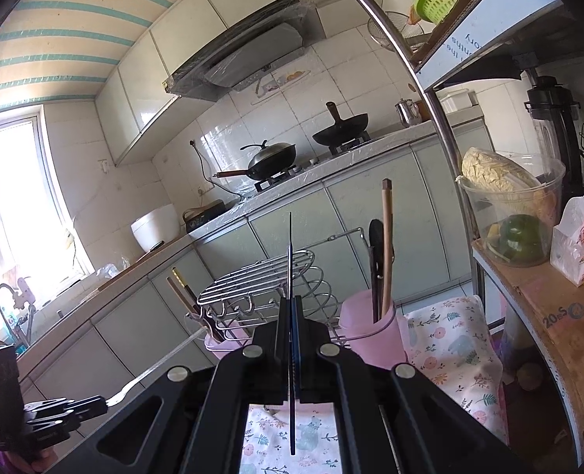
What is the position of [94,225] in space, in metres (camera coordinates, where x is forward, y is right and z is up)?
(1.178, -1.280, 0.084)

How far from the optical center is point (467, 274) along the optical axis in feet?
3.026

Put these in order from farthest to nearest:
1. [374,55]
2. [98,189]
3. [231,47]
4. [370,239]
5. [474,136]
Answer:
[98,189] → [374,55] → [231,47] → [474,136] → [370,239]

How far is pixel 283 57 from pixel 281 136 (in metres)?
0.555

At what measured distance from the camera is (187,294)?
350 millimetres

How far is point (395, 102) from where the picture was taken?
1.206 m

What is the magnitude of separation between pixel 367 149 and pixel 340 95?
68.4cm

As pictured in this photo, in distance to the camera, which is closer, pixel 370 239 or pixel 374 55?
pixel 370 239

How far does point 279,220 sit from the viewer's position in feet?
3.524

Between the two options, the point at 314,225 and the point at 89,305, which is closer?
the point at 89,305

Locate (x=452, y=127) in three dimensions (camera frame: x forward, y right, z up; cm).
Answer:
(72.9, 63.6, 44.1)

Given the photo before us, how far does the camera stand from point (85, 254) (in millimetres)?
1071

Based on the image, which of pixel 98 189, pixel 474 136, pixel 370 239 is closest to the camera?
pixel 370 239

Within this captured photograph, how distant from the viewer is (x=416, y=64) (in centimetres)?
34.7

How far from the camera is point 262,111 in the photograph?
4.727ft

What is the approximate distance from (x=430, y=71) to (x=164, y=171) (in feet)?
6.609

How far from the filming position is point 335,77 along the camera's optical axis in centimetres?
124.6

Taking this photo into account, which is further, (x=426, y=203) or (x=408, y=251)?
(x=408, y=251)

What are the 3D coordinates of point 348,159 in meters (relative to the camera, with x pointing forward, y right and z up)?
(0.893, 0.219, 0.303)

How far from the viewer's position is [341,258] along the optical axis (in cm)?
106.3

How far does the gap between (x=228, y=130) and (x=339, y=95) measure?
31.05 inches

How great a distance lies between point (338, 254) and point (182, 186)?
140.5cm

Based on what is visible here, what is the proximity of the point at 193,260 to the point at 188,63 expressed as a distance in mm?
1071
